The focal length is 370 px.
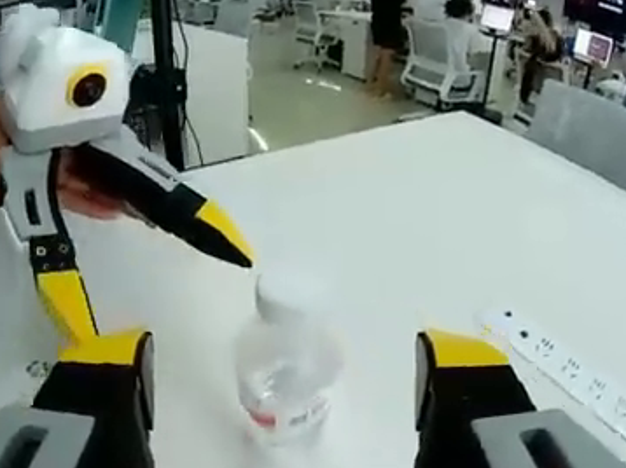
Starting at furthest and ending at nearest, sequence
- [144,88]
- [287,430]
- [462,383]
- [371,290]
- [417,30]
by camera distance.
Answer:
[417,30] → [144,88] → [371,290] → [287,430] → [462,383]

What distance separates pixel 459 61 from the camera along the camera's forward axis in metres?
2.353

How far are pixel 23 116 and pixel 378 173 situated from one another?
0.543m

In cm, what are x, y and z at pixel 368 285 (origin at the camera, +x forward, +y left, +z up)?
(40.2, -6.1, -5.8)

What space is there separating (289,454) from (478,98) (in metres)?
3.147

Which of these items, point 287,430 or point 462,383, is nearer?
point 462,383

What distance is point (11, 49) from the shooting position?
128 mm

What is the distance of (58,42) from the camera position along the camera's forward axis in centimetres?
13.9

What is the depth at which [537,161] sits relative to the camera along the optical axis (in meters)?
0.711

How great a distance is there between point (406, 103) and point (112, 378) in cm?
368.1

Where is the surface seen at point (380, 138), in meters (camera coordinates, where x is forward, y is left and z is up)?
(0.733, -0.141, 0.192)

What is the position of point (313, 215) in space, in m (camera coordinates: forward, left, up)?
(0.504, -0.001, 0.025)

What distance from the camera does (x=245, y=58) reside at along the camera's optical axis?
185.1 centimetres

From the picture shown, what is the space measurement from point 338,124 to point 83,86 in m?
2.797

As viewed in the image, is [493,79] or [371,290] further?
[493,79]

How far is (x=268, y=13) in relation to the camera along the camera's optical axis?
184.25 inches

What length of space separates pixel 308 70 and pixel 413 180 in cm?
411.5

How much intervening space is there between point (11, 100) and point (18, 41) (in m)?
0.034

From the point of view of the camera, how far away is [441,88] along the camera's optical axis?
2.424 metres

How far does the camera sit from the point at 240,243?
0.754ft

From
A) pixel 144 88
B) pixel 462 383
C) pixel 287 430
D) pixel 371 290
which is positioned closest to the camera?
pixel 462 383

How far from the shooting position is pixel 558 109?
31.46 inches

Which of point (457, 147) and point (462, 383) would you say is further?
point (457, 147)
